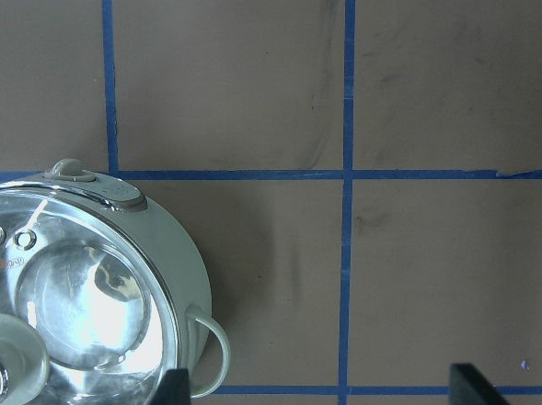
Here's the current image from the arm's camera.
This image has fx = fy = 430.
the lid left or right of hand	Left
the lid forward offset from the fingertips along the gripper's pointing direction	20.2 centimeters
